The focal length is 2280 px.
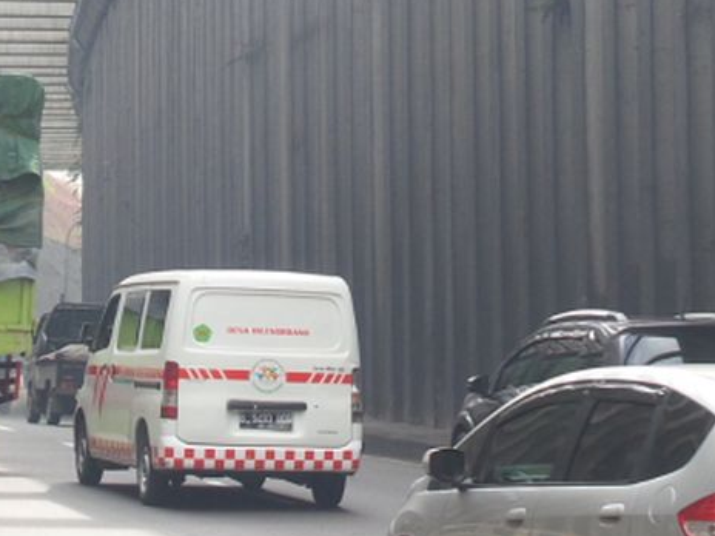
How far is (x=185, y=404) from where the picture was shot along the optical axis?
18.1 m

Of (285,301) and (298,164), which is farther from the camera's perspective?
(298,164)

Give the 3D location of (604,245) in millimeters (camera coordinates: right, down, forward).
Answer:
(2945, -267, 27373)

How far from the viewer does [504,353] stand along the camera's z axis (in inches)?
1179

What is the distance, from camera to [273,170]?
41218 millimetres

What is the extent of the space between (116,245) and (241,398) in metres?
40.6

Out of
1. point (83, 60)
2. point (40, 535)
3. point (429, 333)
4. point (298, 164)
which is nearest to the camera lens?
point (40, 535)

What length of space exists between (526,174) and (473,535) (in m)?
20.3

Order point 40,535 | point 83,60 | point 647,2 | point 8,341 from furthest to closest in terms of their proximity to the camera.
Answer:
1. point 83,60
2. point 647,2
3. point 8,341
4. point 40,535

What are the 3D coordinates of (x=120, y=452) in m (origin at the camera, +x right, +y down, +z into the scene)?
(-2.03, 1.58, 19.55)

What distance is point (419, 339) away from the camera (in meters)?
33.2

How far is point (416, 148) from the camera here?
110ft

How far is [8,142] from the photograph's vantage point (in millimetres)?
22611

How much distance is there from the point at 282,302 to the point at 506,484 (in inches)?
358

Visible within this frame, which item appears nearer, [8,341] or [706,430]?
[706,430]

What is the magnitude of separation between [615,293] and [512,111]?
159 inches

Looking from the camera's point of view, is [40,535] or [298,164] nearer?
[40,535]

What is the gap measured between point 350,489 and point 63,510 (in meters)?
4.70

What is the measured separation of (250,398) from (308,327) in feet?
2.63

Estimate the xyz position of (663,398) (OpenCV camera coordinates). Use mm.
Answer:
(1153, 492, 8679)

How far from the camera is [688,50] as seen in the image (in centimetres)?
2531

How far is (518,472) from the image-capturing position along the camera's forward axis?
9.48m

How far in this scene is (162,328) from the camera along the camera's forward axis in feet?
60.6
